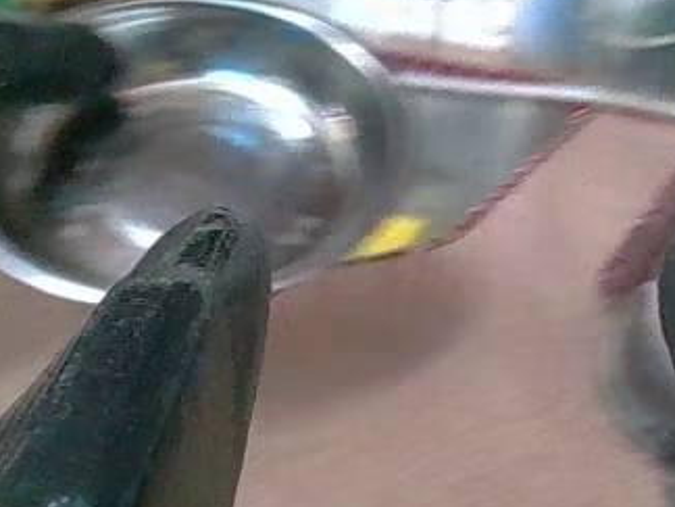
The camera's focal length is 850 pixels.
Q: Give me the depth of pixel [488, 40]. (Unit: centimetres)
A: 67.4 cm.
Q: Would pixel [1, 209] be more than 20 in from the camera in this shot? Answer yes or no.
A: No.
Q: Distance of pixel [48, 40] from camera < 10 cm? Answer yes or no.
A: No.
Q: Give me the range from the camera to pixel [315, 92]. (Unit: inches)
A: 12.1 in.
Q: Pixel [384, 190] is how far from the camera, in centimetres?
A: 26.0 cm.
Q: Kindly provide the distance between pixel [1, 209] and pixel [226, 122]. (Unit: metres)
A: 0.083 m.
